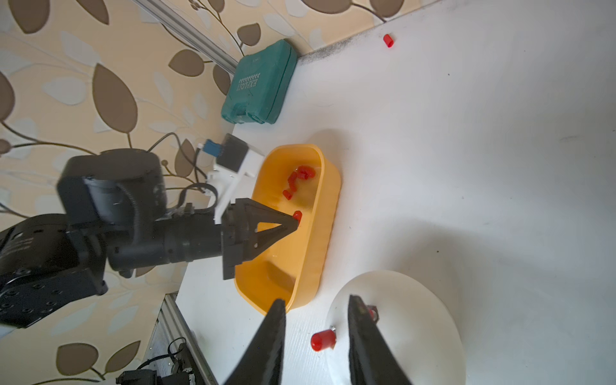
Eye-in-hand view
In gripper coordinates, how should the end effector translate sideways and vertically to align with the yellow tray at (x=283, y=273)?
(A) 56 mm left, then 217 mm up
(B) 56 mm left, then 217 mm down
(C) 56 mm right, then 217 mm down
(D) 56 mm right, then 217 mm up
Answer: B
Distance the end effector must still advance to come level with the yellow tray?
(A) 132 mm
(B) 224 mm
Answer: B
